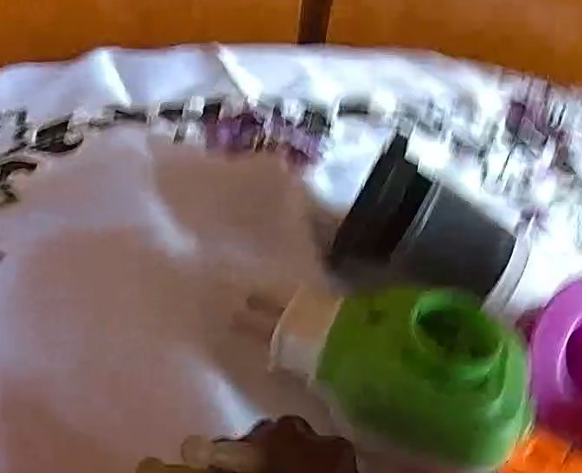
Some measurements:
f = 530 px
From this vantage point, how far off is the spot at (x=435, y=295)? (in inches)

The depth is 6.0 in.

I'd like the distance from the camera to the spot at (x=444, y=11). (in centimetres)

Looks like 42.1 cm.

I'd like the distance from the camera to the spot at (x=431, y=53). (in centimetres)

44.7 cm.

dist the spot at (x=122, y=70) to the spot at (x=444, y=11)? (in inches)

That's roughly 10.8 in.

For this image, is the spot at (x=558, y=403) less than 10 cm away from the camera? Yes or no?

no

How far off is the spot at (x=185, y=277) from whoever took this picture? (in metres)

Maybe 0.187 m.

